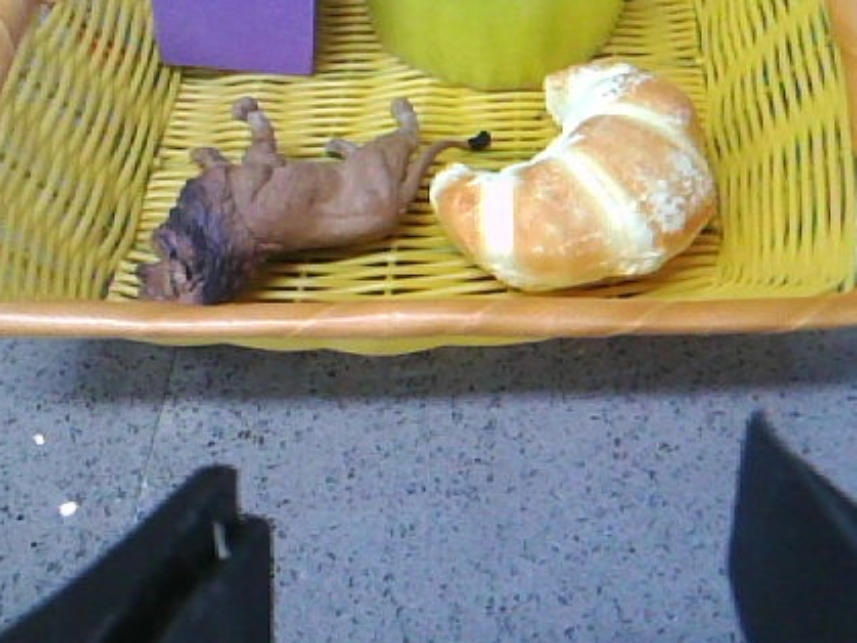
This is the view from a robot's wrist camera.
Left or right of the gripper: the yellow basket @ [60, 166]? left
Under 20 inches from my fingertips to the tape @ [477, 23]? yes
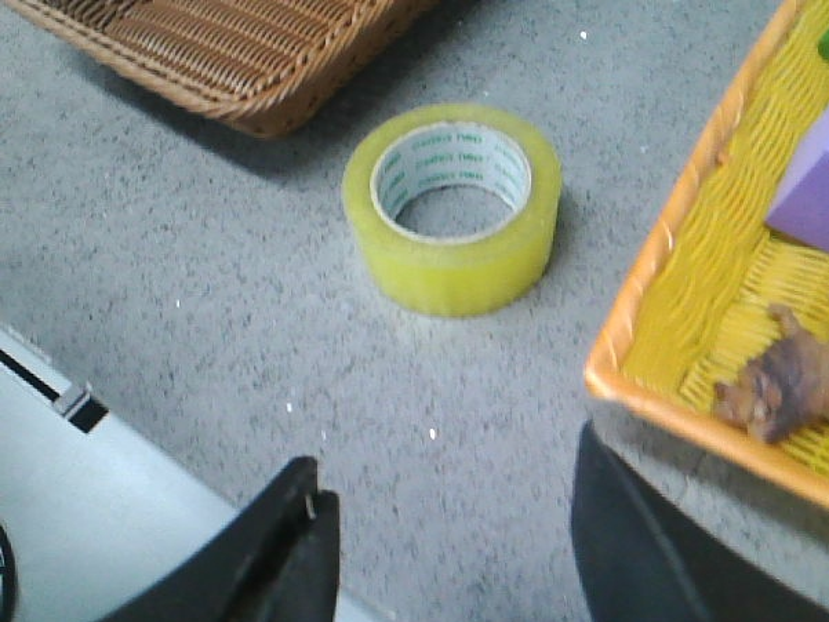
Left or right of the gripper: the bright yellow woven basket @ [687, 320]? right
Under 26 inches from my fingertips to the tape @ [431, 148]? yes
